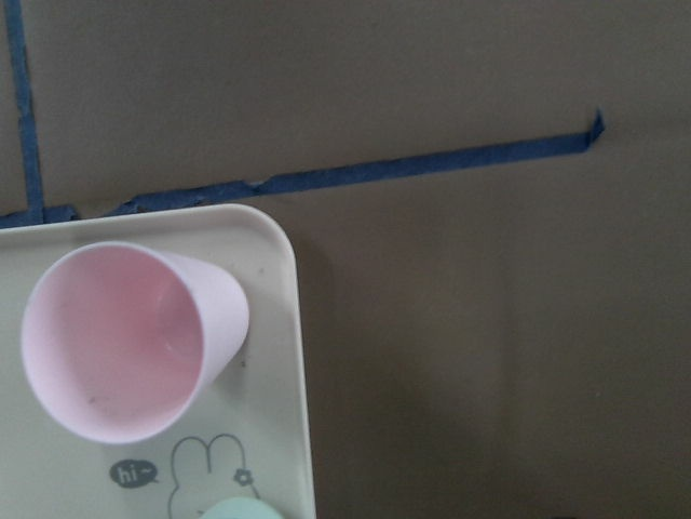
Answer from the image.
From where the picture was taken, the spot at pixel (12, 483) is about twenty-nine centimetres away.
Measured in 3D, the distance from the spot at pixel (118, 479) to the spot at pixel (646, 85) is thirty-five centimetres.
The real-world distance between the spot at pixel (102, 215) and the spot at pixel (432, 163) is approximately nineteen centimetres.
The camera's distance to the spot at pixel (118, 479) comes out to twenty-eight centimetres.
The range from the camera to the spot at pixel (646, 85) is twenty-five centimetres.
Measured from the camera, the spot at pixel (102, 215) is twenty-eight centimetres away.
